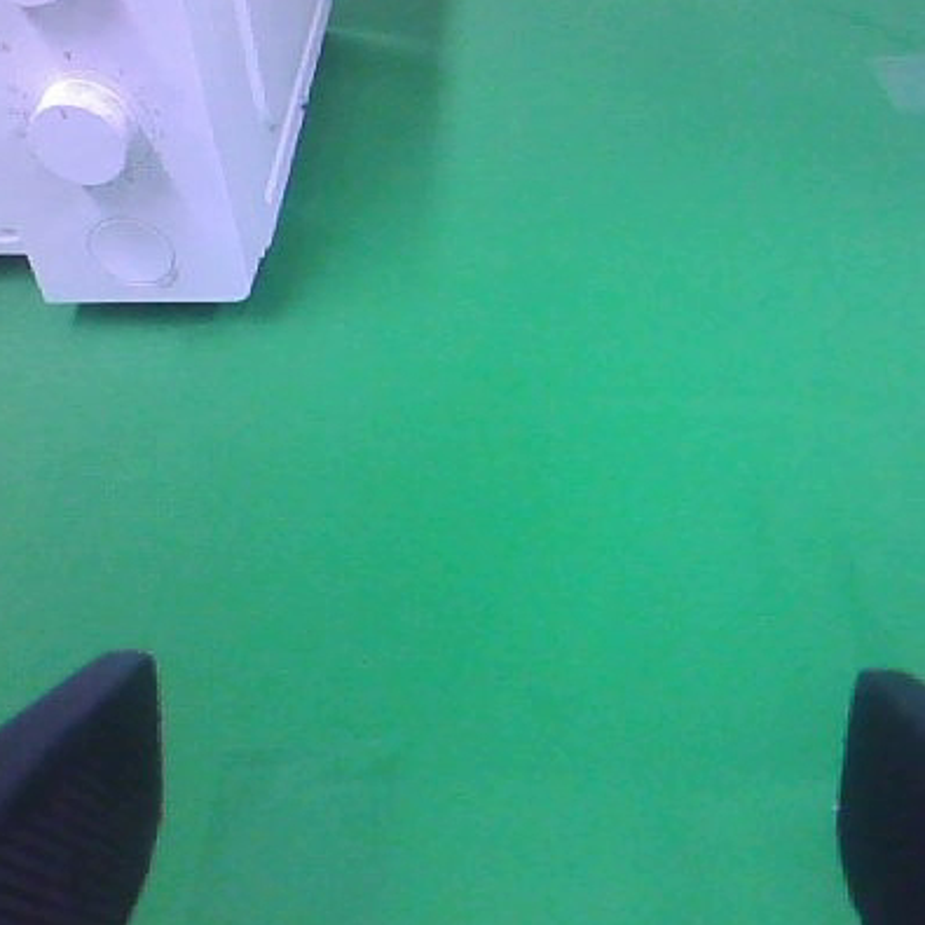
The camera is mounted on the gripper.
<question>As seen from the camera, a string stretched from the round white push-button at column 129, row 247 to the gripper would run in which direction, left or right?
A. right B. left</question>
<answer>A. right</answer>
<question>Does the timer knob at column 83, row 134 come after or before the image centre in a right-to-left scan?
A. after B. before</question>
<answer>A. after</answer>
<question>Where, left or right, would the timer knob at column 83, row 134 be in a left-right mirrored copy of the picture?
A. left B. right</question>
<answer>B. right</answer>
